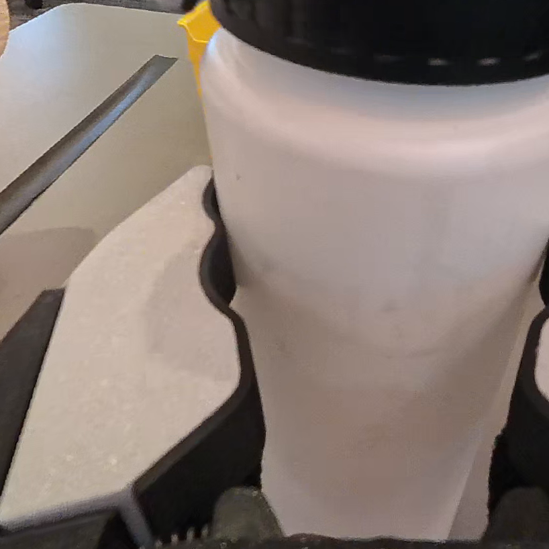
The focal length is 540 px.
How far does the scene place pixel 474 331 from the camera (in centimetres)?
9.9

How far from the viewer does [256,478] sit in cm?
15.7

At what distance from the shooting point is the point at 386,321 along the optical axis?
0.10 metres

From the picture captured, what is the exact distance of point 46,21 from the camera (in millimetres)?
625

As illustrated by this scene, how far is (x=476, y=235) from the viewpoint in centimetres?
8.0

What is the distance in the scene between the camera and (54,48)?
0.57 meters

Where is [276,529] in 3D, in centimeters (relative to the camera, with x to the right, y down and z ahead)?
(0.2, 2.6, 6.2)

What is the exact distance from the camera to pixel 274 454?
149 millimetres

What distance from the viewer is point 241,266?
0.11 metres

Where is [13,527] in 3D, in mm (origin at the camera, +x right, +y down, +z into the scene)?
(-25, 26, 68)

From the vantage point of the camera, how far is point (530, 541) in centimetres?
5.4
